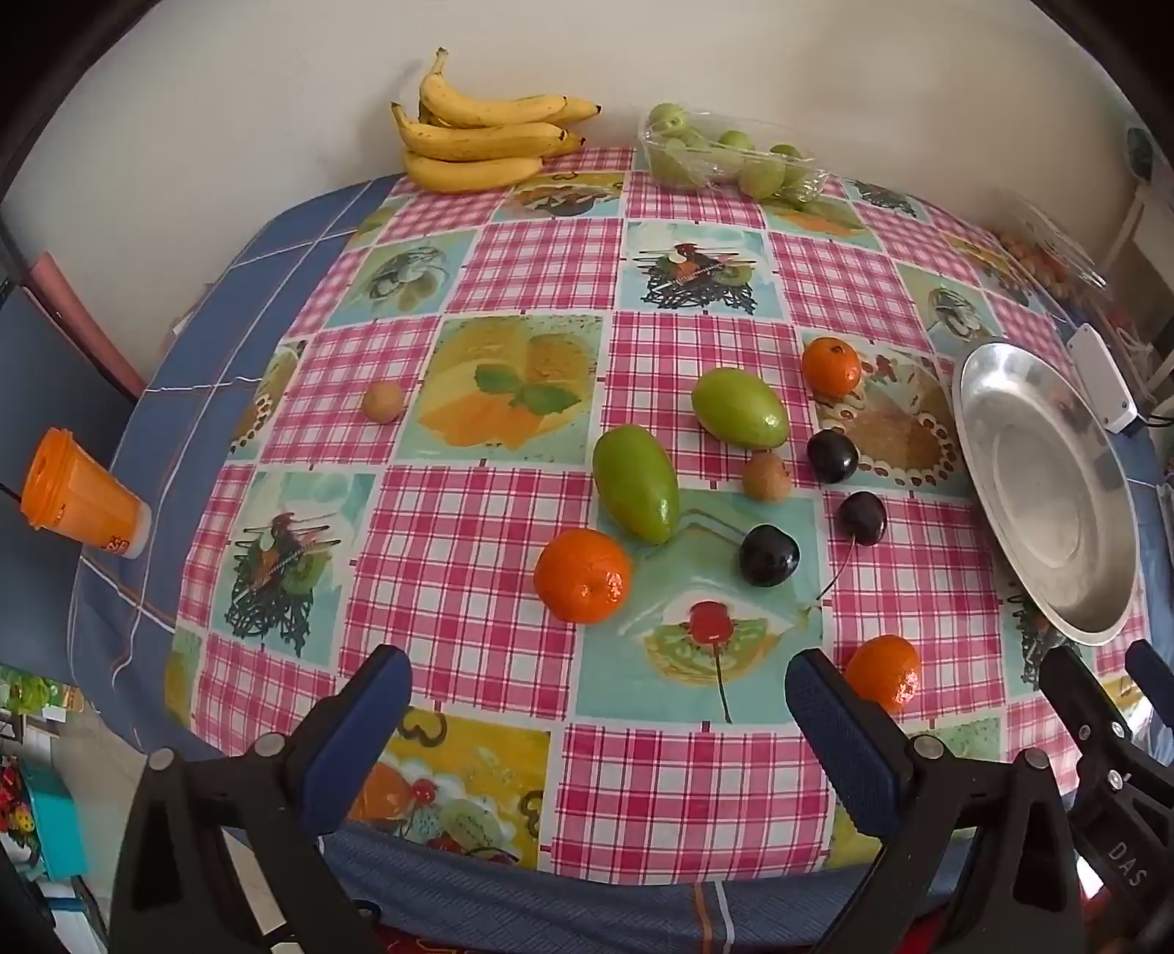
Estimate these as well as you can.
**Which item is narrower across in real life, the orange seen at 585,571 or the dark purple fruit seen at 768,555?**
the dark purple fruit

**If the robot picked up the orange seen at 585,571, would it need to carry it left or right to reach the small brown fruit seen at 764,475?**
right

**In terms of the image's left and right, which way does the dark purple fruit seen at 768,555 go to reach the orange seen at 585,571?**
left

